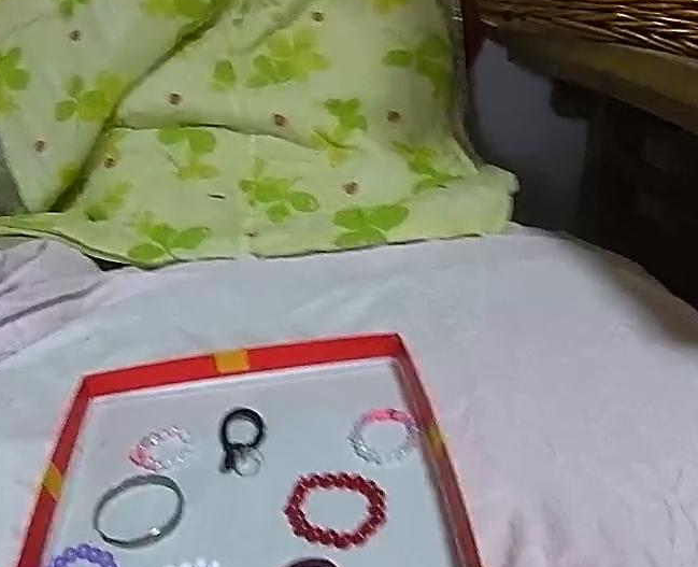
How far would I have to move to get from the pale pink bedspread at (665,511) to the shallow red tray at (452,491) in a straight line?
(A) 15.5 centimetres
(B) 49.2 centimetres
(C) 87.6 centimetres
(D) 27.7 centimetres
(A) 15.5 centimetres

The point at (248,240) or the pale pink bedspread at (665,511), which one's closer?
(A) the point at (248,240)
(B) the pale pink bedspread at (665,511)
(B) the pale pink bedspread at (665,511)

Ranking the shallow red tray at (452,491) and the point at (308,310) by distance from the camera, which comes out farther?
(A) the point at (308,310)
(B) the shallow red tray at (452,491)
(A) the point at (308,310)

